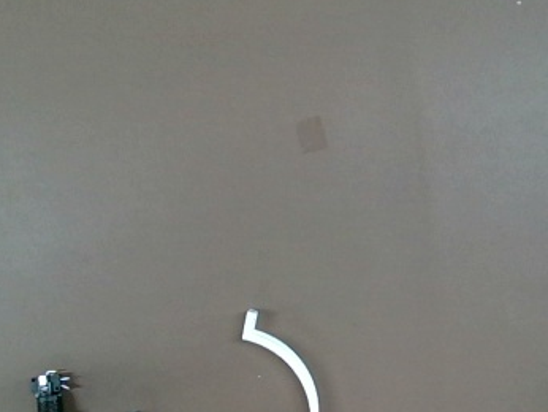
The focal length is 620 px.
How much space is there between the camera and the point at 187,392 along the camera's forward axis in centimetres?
55.7

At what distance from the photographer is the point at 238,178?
0.562 m

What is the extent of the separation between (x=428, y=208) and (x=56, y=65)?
359 millimetres

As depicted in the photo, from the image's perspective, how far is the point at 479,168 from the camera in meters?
0.546

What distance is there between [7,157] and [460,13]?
0.426 meters

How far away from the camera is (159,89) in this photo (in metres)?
0.571

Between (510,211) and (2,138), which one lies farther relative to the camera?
(2,138)

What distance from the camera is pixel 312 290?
0.552 m

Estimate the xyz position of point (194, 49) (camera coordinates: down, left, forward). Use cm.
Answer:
(-13.7, 7.0, 57.0)

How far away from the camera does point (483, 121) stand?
54.7 centimetres

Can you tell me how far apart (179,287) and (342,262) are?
0.494 feet

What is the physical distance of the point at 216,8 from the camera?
570 mm

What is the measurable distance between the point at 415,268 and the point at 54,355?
0.344 meters

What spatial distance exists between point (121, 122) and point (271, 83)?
0.140 m

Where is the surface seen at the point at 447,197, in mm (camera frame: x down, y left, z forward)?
(-7, -155, 547)

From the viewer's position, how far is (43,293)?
0.572 m

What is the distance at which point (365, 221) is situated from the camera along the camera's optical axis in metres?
0.551

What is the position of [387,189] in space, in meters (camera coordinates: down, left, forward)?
(-0.014, -0.101, 0.551)

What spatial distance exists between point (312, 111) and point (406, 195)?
0.367 feet
